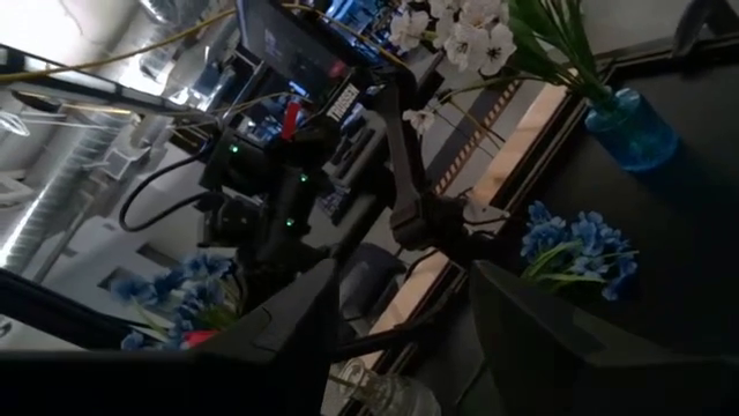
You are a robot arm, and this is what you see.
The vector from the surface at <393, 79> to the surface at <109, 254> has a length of 216.9 inches.
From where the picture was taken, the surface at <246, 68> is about 195.5 inches away.
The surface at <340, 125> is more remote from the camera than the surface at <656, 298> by 6.3 inches.
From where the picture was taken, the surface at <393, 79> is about 24.6 inches away.
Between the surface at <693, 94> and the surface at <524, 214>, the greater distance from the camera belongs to the surface at <524, 214>.
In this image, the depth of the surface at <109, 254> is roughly 190.1 inches.
